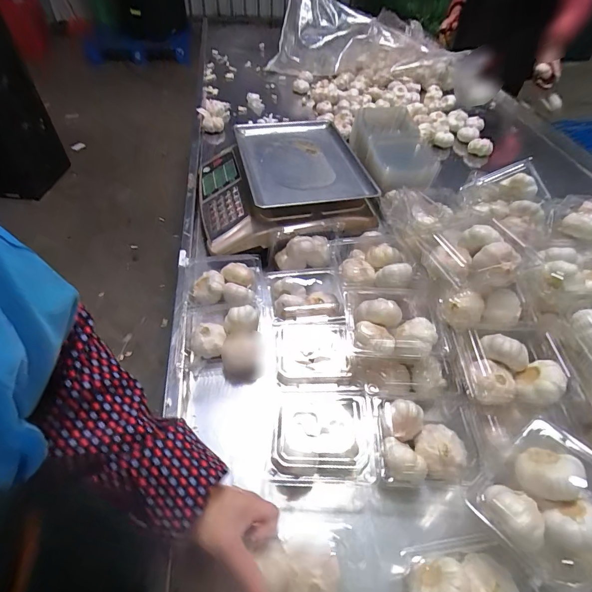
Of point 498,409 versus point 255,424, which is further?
point 255,424

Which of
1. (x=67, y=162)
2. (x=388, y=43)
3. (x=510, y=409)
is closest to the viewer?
(x=510, y=409)

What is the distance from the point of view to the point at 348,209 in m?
0.71

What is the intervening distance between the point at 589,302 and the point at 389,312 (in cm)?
24.6

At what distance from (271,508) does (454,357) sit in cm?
33.4

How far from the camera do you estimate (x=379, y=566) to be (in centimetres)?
40.0

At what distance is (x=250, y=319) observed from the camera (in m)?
0.56

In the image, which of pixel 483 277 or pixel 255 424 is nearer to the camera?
pixel 483 277

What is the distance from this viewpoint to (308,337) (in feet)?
1.86

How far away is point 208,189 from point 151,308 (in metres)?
1.05

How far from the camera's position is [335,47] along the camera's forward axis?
1.27 metres

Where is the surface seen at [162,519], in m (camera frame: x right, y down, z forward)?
(-0.112, 0.187, 0.304)

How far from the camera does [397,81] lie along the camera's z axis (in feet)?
4.18

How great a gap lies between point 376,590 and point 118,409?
0.33m

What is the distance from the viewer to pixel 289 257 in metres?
0.67

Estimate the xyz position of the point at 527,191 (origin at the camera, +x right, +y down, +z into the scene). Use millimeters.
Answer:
(426, -192, 666)

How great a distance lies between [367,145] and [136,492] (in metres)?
0.82

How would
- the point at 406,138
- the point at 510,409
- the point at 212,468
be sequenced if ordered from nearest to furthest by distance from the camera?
the point at 212,468 < the point at 510,409 < the point at 406,138

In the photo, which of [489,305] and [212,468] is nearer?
[212,468]

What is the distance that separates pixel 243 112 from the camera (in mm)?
1159

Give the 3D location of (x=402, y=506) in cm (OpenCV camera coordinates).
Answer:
(13.0, 25.7, 44.3)

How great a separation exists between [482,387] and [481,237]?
8.19 inches

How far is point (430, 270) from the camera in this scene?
0.54m
